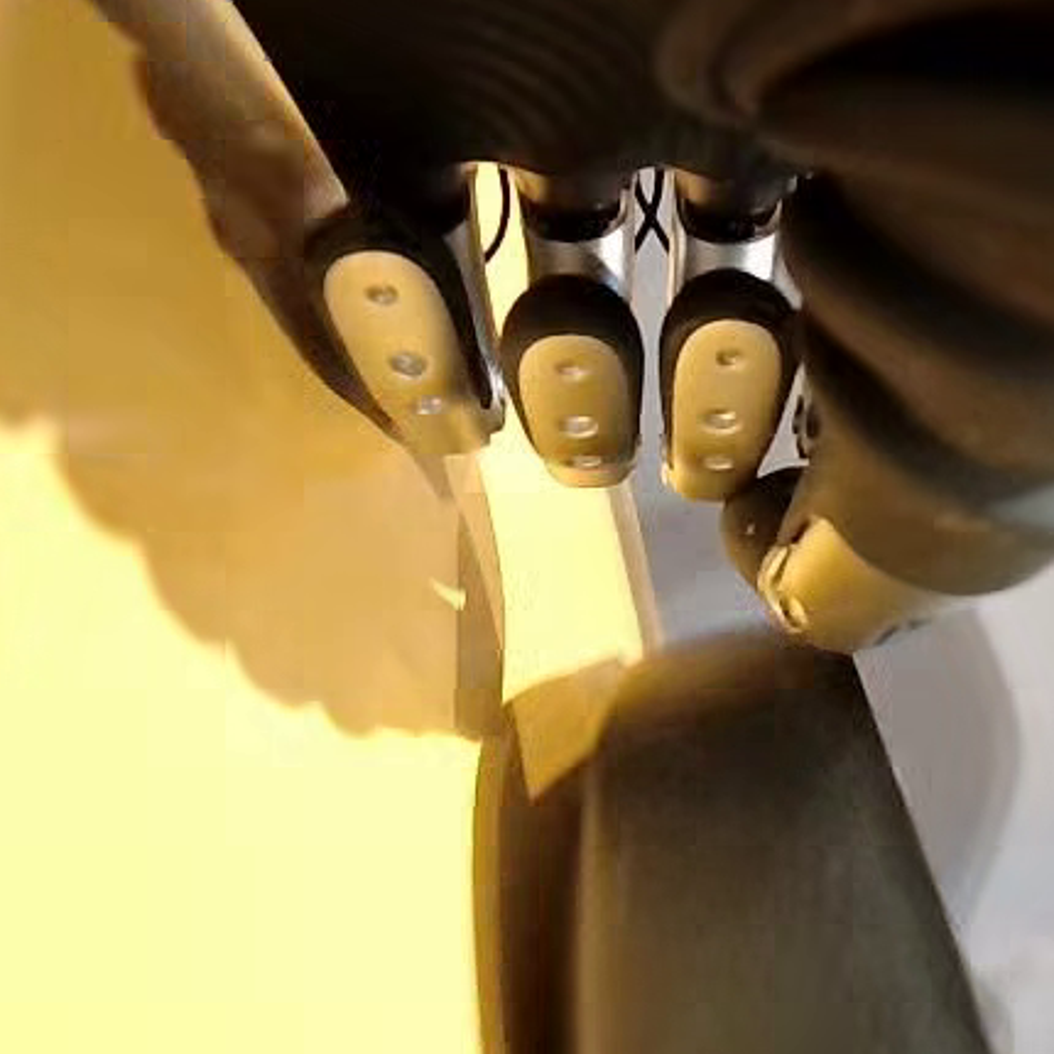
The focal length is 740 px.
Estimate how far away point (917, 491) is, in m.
0.06
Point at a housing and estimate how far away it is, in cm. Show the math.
Location: (716, 888)
Edges: (479, 855), (922, 855)
Span in the image = 922 - 479 = 443 px
Physical span ~ 6.6 cm
Distance from the camera = focal length * physical span / span in the image = 740 * 6.6 / 443 = 11.0 cm
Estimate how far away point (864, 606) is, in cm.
8.2
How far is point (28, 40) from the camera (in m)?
0.08
